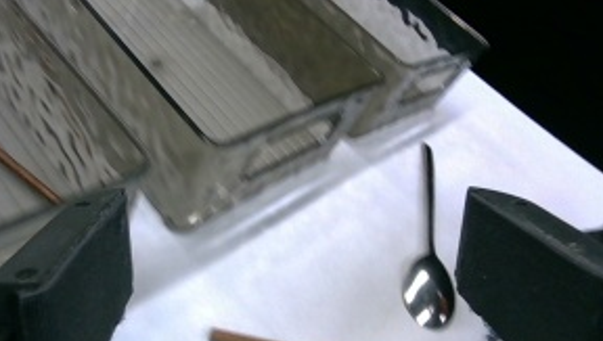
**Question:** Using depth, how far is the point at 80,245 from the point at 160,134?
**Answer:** about 15.4 cm

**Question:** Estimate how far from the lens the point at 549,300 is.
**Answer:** about 7.8 cm

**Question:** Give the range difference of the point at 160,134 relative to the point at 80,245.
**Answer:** about 14.7 cm

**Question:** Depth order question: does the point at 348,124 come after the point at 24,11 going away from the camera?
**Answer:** yep

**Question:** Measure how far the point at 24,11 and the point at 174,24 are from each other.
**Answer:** about 18.4 cm

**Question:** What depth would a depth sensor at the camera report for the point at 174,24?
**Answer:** about 37.6 cm

